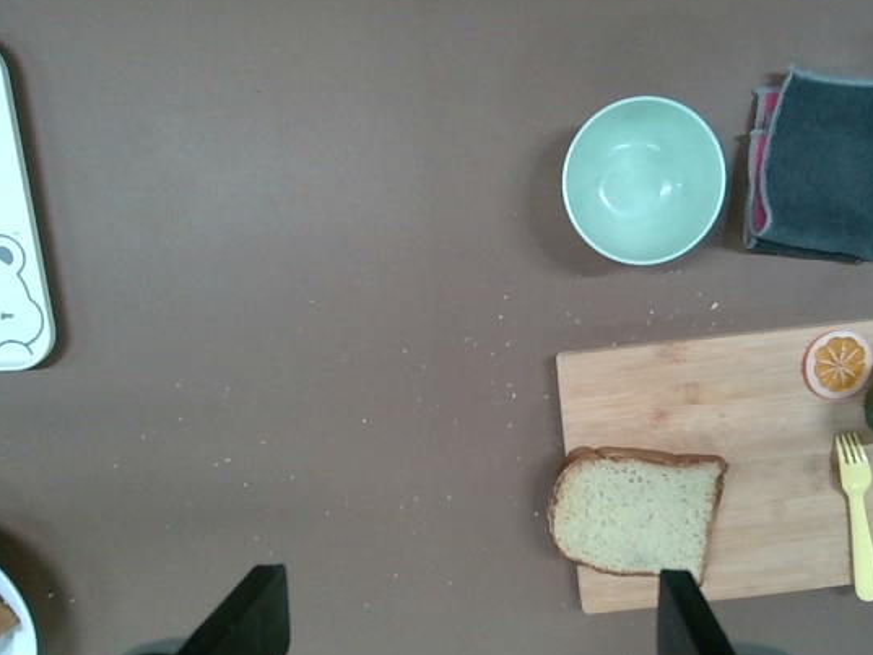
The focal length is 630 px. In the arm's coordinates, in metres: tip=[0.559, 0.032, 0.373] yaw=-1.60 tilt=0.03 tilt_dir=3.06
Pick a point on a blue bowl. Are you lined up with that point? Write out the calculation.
Blue bowl: pixel (644, 169)
Going straight down, the gripper lands at: (504, 359)
Error right in the image ≈ 0.112 m
Error up in the image ≈ 0.153 m
Image right, in the arm's axes = (cos(yaw), sin(yaw)) = (cos(-1.60), sin(-1.60)) = (-0.029, -1.000)
Image up, in the arm's axes = (-sin(yaw), cos(yaw)) = (1.000, -0.029)
Move = error right × image right + error up × image up = 0.112 × (-0.029, -1.000) + 0.153 × (1.000, -0.029) = (0.150, -0.116) m
Target = tip + move = (0.559, 0.032) + (0.150, -0.116) = (0.709, -0.084) m
Length of the move = √(0.150² + (-0.116)²) = 0.190 m
Lined up (within 0.02 m)? 0.190 ≥ 0.02, so no
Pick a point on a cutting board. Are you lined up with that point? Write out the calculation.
Cutting board: pixel (732, 397)
Going straight down, the gripper lands at: (504, 359)
Error right in the image ≈ 0.192 m
Error up in the image ≈ -0.032 m
Image right, in the arm's axes = (cos(yaw), sin(yaw)) = (cos(-1.60), sin(-1.60)) = (-0.029, -1.000)
Image up, in the arm's axes = (-sin(yaw), cos(yaw)) = (1.000, -0.029)
Move = error right × image right + error up × image up = 0.192 × (-0.029, -1.000) + (-0.032) × (1.000, -0.029) = (-0.038, -0.191) m
Target = tip + move = (0.559, 0.032) + (-0.038, -0.191) = (0.521, -0.159) m
Length of the move = √((-0.038)² + (-0.191)²) = 0.195 m
Lined up (within 0.02 m)? 0.195 ≥ 0.02, so no
